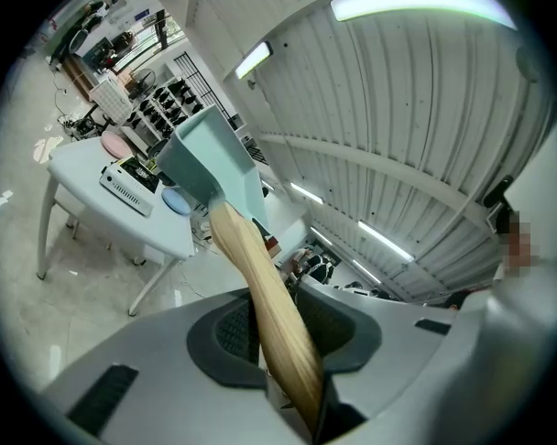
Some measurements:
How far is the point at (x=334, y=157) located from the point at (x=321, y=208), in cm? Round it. 249 cm
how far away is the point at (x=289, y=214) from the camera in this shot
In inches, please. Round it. 234 in
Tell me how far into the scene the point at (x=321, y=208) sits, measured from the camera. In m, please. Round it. 4.83 m
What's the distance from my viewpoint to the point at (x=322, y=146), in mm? 2313 mm
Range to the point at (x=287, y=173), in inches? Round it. 201 in
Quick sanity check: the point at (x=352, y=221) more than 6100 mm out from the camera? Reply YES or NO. NO
